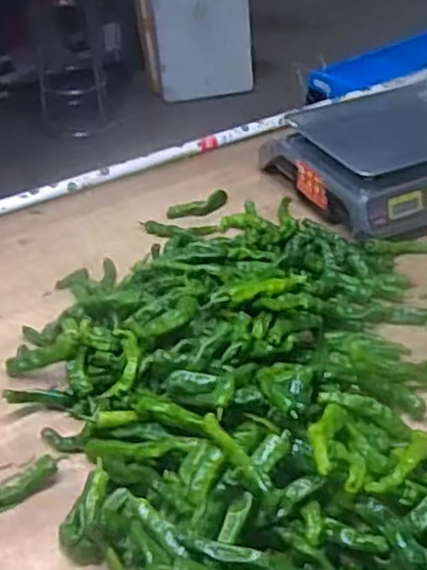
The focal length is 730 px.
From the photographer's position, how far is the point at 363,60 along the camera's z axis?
2142 mm

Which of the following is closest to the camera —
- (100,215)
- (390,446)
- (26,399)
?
(390,446)

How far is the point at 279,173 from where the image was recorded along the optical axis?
52.70 inches

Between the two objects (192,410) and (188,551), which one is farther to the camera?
(192,410)

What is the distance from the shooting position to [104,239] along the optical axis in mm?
1196

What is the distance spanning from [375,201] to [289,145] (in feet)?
0.67

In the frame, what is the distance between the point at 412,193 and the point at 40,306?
1.954 ft

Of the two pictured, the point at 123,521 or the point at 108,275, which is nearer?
the point at 123,521

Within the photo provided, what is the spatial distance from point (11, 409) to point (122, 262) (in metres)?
0.32

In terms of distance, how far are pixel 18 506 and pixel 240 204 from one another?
663 mm

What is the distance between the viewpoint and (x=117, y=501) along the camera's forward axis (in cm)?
74.6

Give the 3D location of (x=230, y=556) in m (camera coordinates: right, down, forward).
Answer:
(0.015, 0.239, 0.649)

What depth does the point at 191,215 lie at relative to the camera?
4.072 ft

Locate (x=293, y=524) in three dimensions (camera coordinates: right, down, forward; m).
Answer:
(0.074, 0.223, 0.688)

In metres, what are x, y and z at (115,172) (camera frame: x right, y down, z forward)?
(-0.183, -0.210, 1.360)

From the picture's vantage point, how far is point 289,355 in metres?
0.89

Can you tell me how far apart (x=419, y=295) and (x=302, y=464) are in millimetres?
422

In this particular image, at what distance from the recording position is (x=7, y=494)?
0.79 m

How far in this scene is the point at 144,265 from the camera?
105.4 centimetres

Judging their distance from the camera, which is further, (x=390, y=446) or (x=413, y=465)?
(x=390, y=446)

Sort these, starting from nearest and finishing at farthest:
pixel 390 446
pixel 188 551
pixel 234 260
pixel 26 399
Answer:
pixel 188 551
pixel 390 446
pixel 26 399
pixel 234 260

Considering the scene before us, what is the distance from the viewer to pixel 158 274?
3.342 ft

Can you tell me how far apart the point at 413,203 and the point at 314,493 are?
60.3 centimetres
